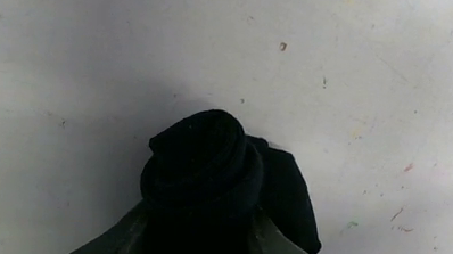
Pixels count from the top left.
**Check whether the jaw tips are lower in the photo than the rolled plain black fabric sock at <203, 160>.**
yes

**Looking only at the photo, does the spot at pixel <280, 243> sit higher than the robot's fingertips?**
no

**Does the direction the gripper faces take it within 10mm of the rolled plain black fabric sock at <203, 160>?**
no

